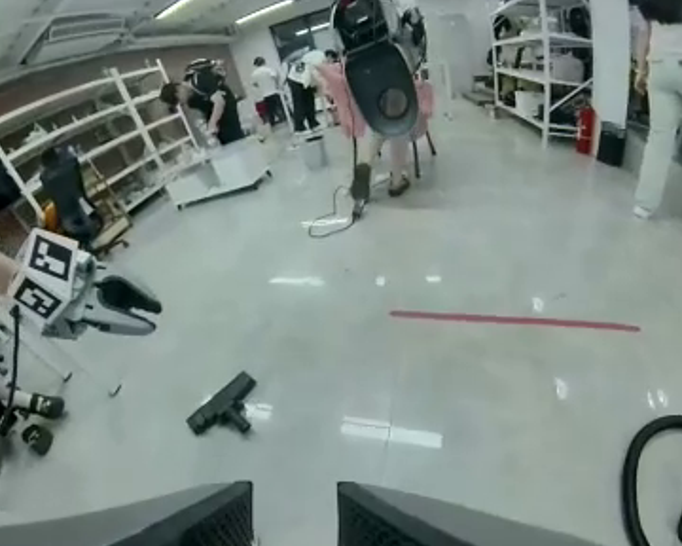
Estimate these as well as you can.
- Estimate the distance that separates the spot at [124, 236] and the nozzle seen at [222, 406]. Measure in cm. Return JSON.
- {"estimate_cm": 306.5}
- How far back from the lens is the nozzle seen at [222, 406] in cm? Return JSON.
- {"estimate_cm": 74.2}
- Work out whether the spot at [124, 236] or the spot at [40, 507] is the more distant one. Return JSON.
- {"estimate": "spot at [124, 236]"}
